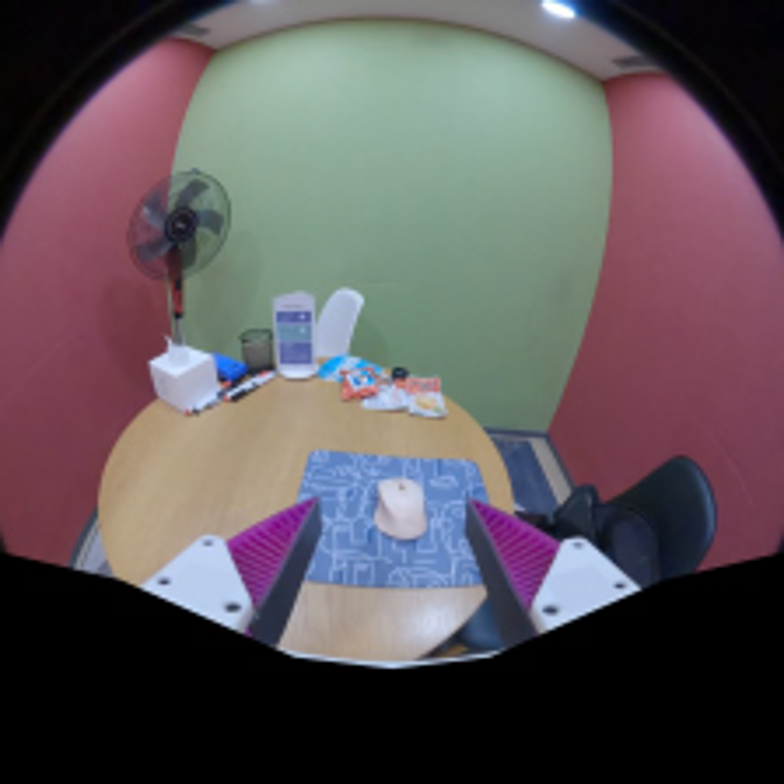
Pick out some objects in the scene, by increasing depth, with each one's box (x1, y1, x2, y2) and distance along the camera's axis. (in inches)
- blue patterned mouse pad: [298, 452, 490, 588], 14.3 in
- beige computer mouse: [374, 480, 427, 539], 15.2 in
- white tissue box: [150, 346, 220, 413], 21.8 in
- white display sign: [273, 290, 318, 378], 26.5 in
- black mesh pen holder: [238, 329, 273, 374], 27.1 in
- colorful snack packet: [410, 392, 448, 416], 27.5 in
- colorful snack packet: [364, 385, 410, 410], 27.7 in
- colorful snack packet: [340, 368, 378, 402], 27.7 in
- colorful snack packet: [406, 378, 441, 396], 29.6 in
- black electric fan: [126, 168, 231, 346], 30.3 in
- white chair: [315, 287, 364, 357], 46.4 in

